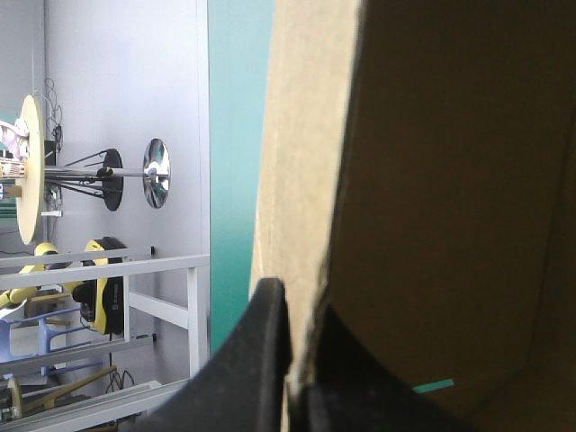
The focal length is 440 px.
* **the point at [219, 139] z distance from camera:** 22.4 in.
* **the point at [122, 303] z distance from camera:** 134.0 in.
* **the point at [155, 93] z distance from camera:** 123.5 in.
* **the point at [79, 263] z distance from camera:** 139.1 in.
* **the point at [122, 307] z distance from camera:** 134.2 in.
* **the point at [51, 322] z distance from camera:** 173.6 in.
